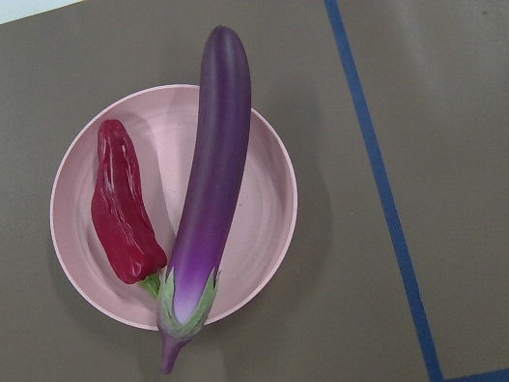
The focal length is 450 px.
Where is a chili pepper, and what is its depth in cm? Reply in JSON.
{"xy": [135, 255], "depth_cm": 33.7}
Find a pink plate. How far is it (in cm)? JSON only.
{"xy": [159, 115], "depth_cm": 39.0}
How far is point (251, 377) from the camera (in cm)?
34.8
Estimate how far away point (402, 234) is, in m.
0.35
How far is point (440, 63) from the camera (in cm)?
37.5
